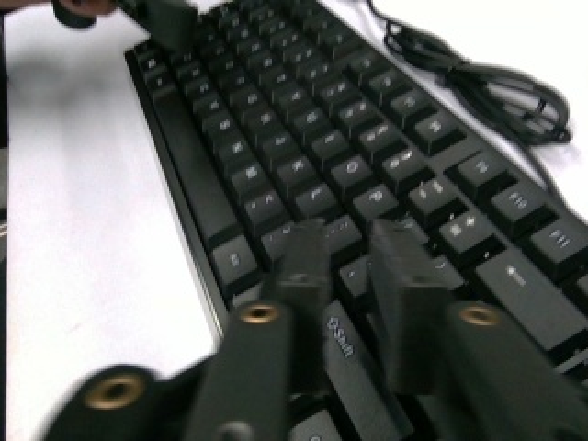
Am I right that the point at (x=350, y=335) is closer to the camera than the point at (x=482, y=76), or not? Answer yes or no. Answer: yes
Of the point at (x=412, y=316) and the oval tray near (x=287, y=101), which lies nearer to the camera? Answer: I can't tell, because I don't see any oval tray.
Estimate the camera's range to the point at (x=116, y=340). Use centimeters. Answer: about 16.8 cm
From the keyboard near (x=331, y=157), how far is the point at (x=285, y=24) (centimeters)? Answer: about 11.7 cm
